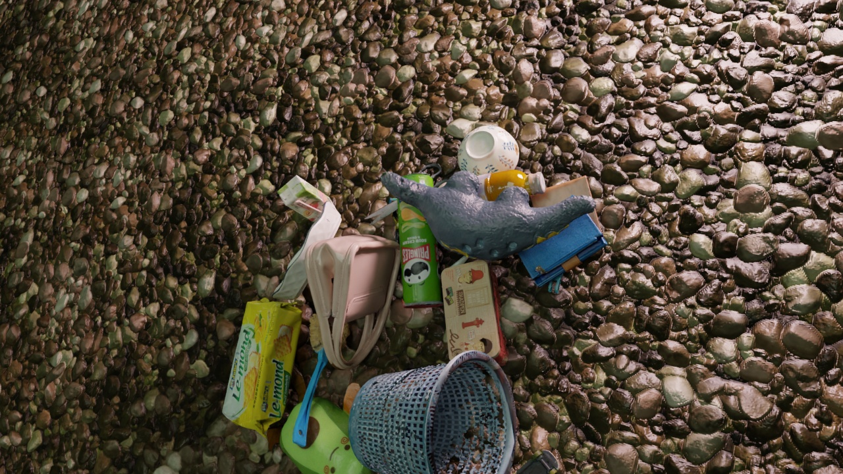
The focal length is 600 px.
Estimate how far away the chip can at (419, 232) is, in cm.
107.0
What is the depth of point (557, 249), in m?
0.975
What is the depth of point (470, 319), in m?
0.969
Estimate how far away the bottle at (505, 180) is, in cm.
105.5
